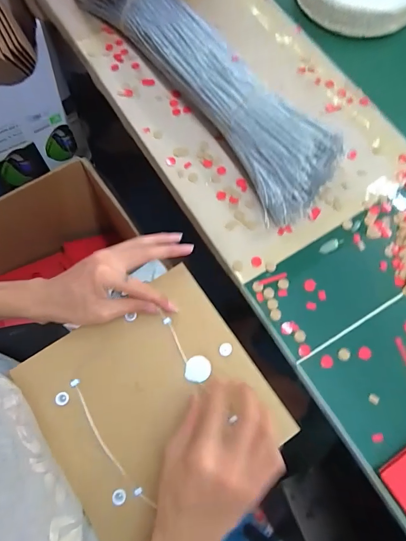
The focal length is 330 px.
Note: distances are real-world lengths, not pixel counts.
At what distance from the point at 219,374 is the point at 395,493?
0.772ft

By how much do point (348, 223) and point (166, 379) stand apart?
331 millimetres

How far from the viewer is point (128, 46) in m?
0.556

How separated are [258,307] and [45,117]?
744mm

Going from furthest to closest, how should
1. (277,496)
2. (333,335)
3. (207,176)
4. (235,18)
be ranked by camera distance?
(277,496) → (235,18) → (207,176) → (333,335)

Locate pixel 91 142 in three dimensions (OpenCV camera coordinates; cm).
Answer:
(-46.8, -52.7, 135.6)

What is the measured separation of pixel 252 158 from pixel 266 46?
0.349m

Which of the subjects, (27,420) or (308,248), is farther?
(308,248)

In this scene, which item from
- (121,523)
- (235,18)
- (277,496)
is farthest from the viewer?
(277,496)

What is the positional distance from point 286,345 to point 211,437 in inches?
7.25

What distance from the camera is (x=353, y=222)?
48.3 centimetres

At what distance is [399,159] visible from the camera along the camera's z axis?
0.518 metres

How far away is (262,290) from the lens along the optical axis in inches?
17.41

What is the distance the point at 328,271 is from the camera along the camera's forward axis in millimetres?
456

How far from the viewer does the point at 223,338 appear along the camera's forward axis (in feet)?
1.192

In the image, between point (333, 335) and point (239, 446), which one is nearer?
point (239, 446)

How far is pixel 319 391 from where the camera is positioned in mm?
407

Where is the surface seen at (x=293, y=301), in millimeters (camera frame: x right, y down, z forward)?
(116, 42, 440)

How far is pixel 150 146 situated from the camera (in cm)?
50.0

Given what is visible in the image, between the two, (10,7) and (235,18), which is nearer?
(235,18)

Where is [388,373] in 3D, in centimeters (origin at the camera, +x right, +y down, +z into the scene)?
(22.7, 12.9, 42.3)

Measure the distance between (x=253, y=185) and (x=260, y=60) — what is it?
358 mm

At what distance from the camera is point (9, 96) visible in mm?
738
